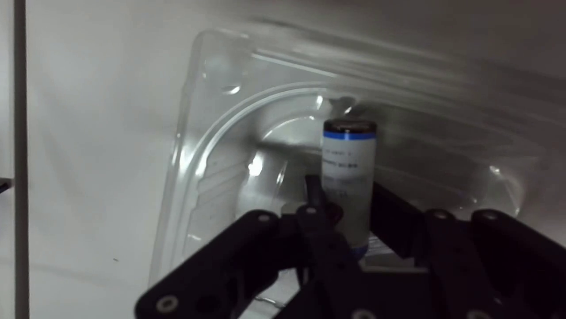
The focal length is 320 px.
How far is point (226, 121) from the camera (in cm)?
17.6
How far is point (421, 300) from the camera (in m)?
0.085
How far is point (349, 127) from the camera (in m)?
0.140
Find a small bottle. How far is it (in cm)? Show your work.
Location: (348, 134)
Opposite edges: (322, 186), (372, 190)
Size in pixels = sqrt((372 - 322)^2 + (190 - 186)^2) = 50 px
Physical size: about 2.2 cm
Distance = focal length * physical size / size in pixels = 320 * 2.2 / 50 = 14.1 cm
